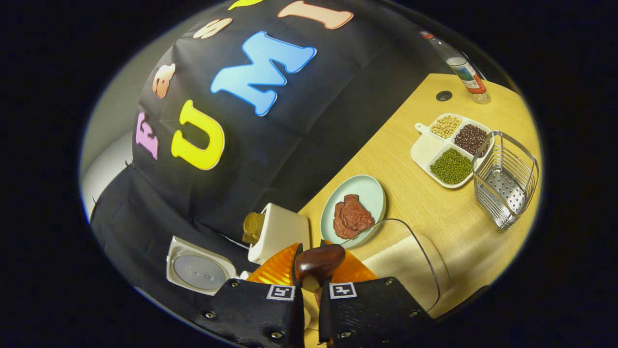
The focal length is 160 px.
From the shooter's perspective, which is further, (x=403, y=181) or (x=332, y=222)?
(x=332, y=222)

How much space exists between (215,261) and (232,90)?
638 mm

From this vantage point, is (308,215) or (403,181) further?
(308,215)

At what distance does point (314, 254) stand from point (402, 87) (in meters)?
0.601

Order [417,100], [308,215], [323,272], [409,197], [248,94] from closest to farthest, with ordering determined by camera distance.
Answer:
[323,272]
[409,197]
[417,100]
[248,94]
[308,215]

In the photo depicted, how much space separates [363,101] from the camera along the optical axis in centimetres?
43.6

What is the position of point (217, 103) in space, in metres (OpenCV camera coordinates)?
(-0.356, -0.317, 0.450)

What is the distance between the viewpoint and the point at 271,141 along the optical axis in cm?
53.5

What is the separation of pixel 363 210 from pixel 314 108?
0.379m

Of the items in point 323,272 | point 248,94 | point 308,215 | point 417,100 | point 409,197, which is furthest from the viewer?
point 308,215

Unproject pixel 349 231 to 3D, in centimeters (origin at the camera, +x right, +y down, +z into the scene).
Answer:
(9.2, 14.6, 33.7)

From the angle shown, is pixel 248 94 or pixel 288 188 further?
pixel 288 188

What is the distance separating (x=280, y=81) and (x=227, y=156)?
390 mm

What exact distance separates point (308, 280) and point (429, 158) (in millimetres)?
319

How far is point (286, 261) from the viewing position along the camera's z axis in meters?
0.099

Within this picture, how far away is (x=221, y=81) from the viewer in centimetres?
40.2

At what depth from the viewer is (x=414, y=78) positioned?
1.154 ft

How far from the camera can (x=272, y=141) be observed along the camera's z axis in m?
0.535

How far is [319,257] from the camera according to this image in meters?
0.082

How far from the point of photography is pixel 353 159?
537 mm

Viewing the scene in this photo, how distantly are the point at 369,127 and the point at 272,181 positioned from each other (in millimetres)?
438

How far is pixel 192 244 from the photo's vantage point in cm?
30.5

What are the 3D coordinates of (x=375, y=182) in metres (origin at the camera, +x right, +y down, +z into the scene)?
(0.158, 0.016, 0.355)
